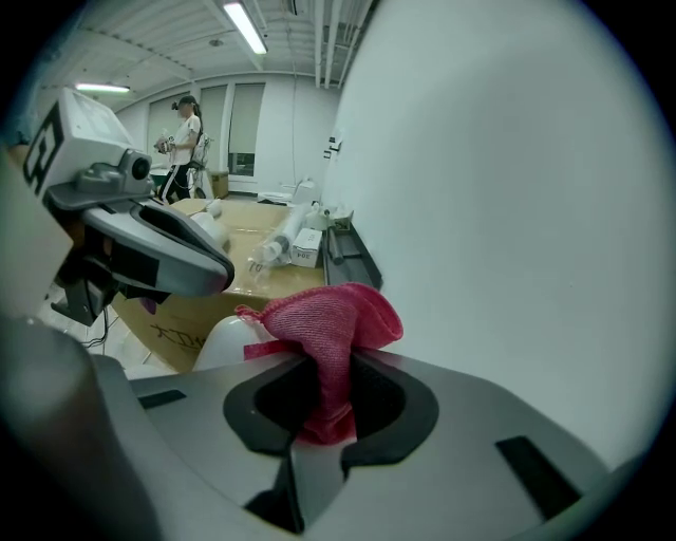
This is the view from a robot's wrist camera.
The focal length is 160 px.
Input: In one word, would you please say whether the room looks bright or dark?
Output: Bright
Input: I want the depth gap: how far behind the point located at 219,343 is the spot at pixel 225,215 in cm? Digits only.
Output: 41.1
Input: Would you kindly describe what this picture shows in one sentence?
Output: A fisheye view shows black-tipped gripper jaws pinching a pink-red cloth, with another grey gripper on the left, a cardboard box with items on top behind, and a person in a white top standing in the background.
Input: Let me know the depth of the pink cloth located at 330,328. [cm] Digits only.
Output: 9.4
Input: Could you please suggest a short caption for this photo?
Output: A gripper holds a pink cloth beside a white wall in a bright room.
